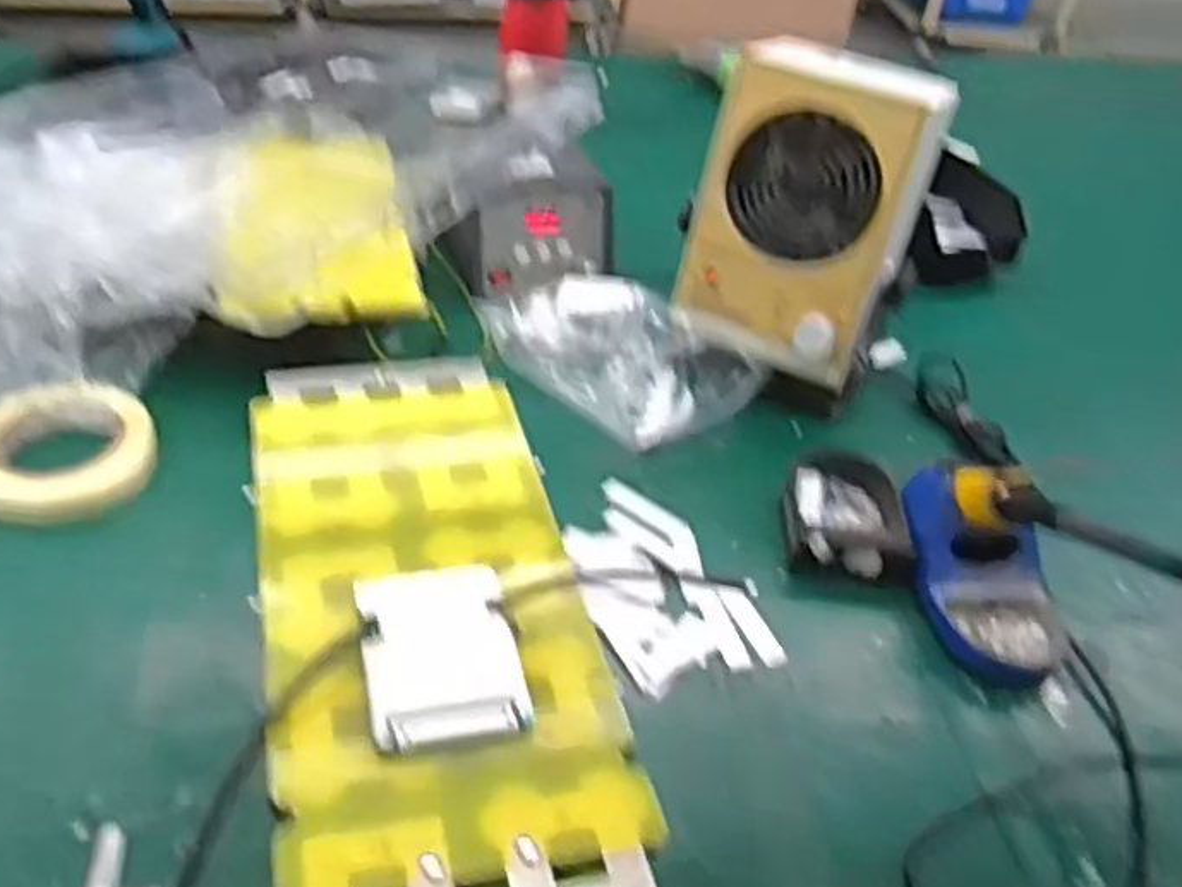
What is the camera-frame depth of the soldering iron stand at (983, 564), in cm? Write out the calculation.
Edge pixels: (949, 465), (1011, 691)
Real size across the line of sight ≈ 14.7 cm
Apparent size = √((1011 - 949)² + (691 - 465)²) = 234 px
Focal length ≈ 1030 px
Distance = focal length · real size / apparent size = 1030 · 14.7 / 234 = 64.7 cm
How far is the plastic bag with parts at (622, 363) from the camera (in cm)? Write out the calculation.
Edge pixels: (478, 311), (767, 379)
Real size across the line of sight ≈ 23.2 cm
Apparent size = √((767 - 478)² + (379 - 311)²) = 297 px
Distance = focal length · real size / apparent size = 1030 · 23.2 / 297 = 80.5 cm
